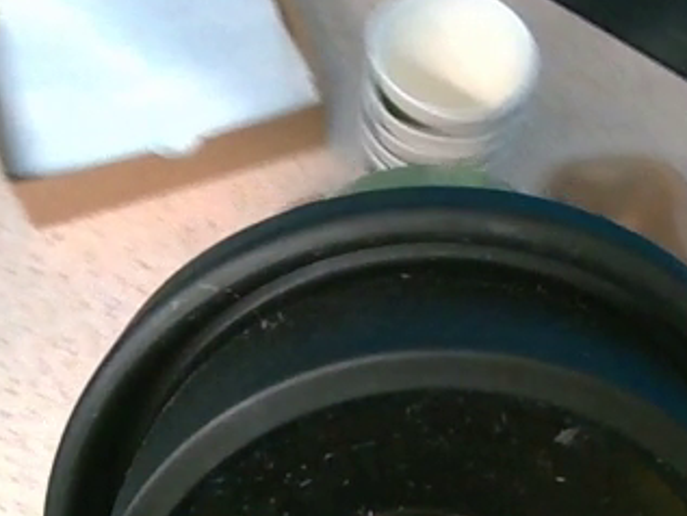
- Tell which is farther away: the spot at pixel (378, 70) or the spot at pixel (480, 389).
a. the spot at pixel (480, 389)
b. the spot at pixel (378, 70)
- b
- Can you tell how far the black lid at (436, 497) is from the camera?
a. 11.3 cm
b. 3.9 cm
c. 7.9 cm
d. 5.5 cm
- c
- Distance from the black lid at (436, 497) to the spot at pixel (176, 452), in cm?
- 2.4 cm
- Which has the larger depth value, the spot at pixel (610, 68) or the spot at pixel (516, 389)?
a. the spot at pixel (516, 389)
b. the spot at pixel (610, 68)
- b
